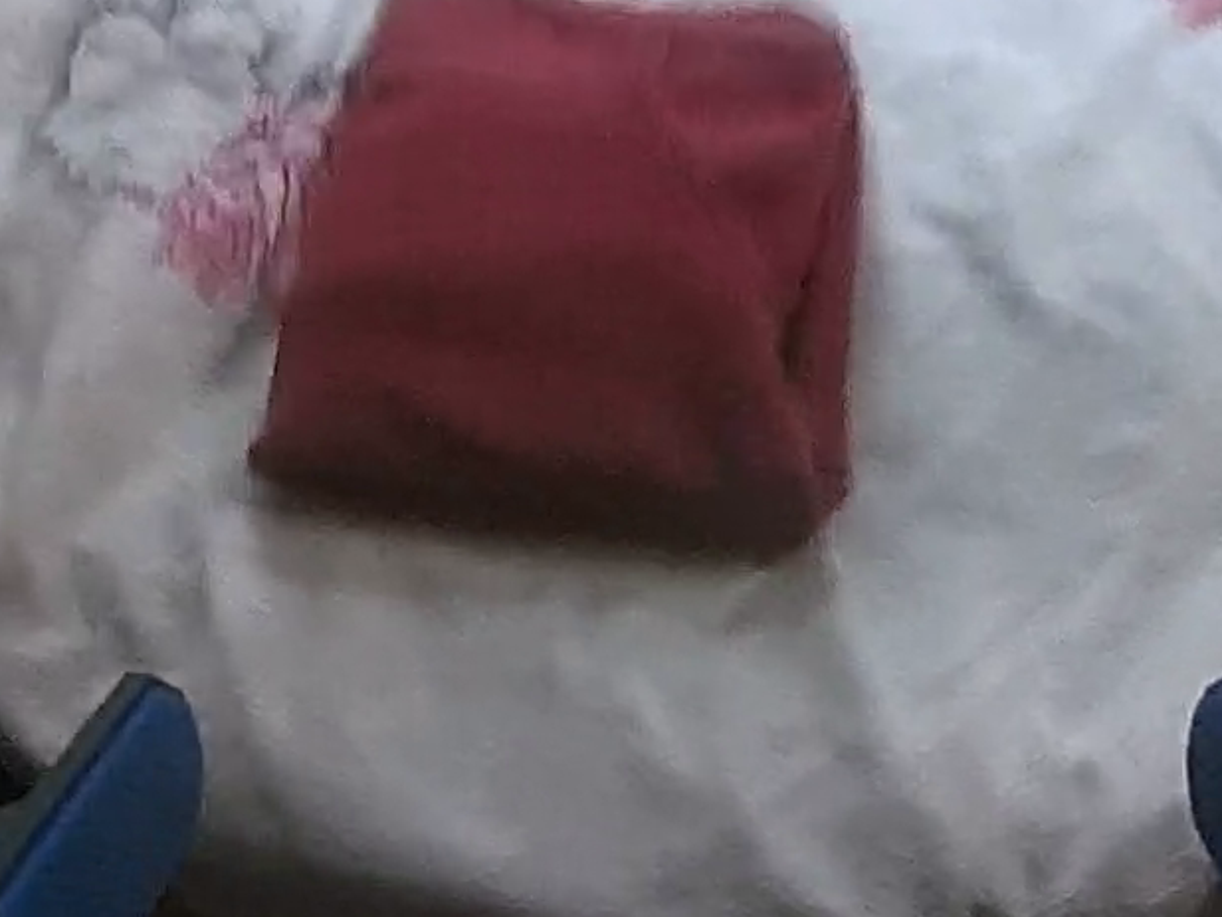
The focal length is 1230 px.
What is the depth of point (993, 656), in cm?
44.4
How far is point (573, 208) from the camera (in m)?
0.501
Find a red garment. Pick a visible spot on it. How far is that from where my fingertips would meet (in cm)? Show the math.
Where the fingertips would meet: at (715, 687), depth ≈ 12.9 cm
Red garment: at (575, 258), depth ≈ 48.7 cm
Forward = object depth − fingertip depth = 48.7 − 12.9 = 35.8 cm
Right of the fingertips ≈ -5.3 cm
Down from the fingertips ≈ -7.3 cm
Straight-line distance = √(forward² + right² + down²) = √(35.8² + (-5.3)² + (-7.3)²) = 36.9 cm
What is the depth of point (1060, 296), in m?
0.534
